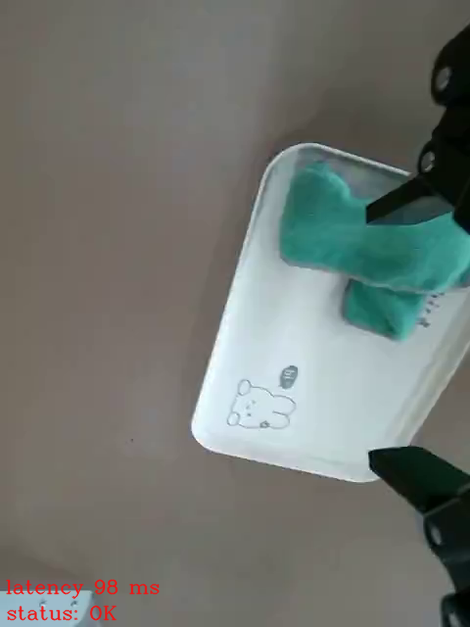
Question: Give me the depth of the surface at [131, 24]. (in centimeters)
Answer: ~25.4 centimetres

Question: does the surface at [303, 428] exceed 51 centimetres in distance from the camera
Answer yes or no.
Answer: no

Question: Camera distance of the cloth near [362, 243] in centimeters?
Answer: ~28.4 centimetres

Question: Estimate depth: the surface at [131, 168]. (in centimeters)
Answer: ~29.3 centimetres

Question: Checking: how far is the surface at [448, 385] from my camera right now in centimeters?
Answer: ~36.9 centimetres

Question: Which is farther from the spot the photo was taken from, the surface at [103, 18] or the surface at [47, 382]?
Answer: the surface at [47, 382]

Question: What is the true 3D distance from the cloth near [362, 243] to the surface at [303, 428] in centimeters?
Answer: ~20.8 centimetres

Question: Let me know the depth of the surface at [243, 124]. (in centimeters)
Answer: ~27.9 centimetres

